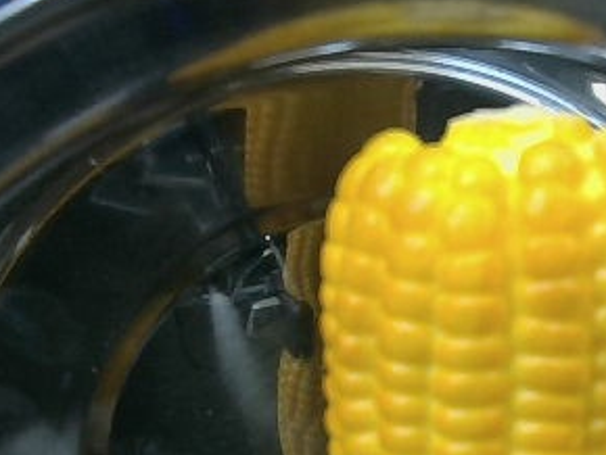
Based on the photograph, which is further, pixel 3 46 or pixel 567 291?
pixel 3 46

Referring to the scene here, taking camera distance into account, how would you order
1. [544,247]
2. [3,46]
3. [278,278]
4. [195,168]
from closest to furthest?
[544,247] < [3,46] < [195,168] < [278,278]

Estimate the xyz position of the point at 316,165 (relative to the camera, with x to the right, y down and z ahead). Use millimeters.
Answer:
(3, -13, 203)

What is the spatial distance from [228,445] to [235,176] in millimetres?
77

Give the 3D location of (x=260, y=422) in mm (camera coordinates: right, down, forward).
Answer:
(-11, 50, 248)

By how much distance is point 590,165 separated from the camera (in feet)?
0.360

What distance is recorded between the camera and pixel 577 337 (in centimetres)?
10.9

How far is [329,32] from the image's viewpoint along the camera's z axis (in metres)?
0.148

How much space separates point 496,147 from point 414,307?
0.071 ft

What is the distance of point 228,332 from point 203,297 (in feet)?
0.036

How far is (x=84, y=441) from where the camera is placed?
0.239 m

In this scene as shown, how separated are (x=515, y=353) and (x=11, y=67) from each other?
76mm

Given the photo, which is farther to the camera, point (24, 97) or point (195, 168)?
point (195, 168)

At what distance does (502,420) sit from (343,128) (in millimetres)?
88

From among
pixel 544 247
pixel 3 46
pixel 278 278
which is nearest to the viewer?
pixel 544 247

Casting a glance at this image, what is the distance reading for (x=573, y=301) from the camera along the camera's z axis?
0.108 m

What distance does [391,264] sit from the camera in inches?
4.48

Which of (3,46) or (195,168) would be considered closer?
(3,46)

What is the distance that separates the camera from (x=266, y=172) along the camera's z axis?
0.207 meters

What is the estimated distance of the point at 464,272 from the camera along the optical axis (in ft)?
0.356

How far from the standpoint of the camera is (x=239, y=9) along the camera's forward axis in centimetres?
14.0

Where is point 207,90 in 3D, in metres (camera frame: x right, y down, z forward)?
(-0.015, -0.021, 0.157)
